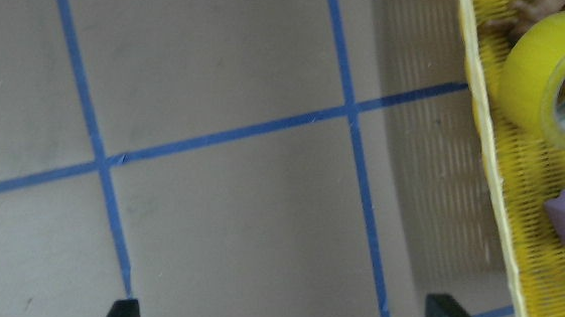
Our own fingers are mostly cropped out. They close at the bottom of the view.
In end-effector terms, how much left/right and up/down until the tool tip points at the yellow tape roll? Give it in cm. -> Right: 22.8cm, up: 6.7cm
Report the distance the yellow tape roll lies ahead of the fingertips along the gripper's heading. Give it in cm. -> 24.3cm
